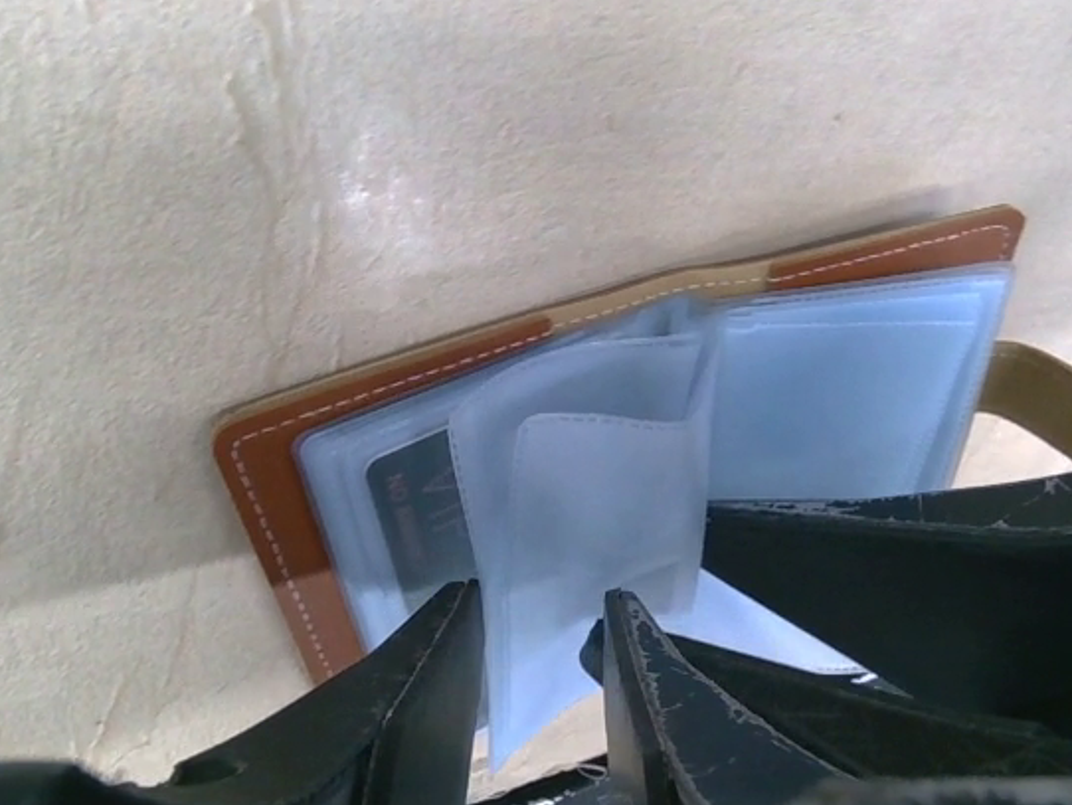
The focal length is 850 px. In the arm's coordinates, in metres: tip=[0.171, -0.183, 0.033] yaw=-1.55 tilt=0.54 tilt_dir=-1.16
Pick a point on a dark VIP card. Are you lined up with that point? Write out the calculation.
Dark VIP card: at (408, 477)
Going straight down, the gripper lands at: (507, 555)
Error right in the image ≈ -0.014 m
Error up in the image ≈ 0.016 m
Image right, in the arm's axes = (cos(yaw), sin(yaw)) = (cos(-1.55), sin(-1.55)) = (0.021, -1.000)
Image up, in the arm's axes = (-sin(yaw), cos(yaw)) = (1.000, 0.021)
Move = error right × image right + error up × image up = -0.014 × (0.021, -1.000) + 0.016 × (1.000, 0.021) = (0.016, 0.014) m
Goal = tip + move = (0.171, -0.183) + (0.016, 0.014) = (0.187, -0.169) m
Length of the move = √(0.016² + 0.014²) = 0.021 m
Lined up (within 0.02 m)? 0.021 ≥ 0.02, so no
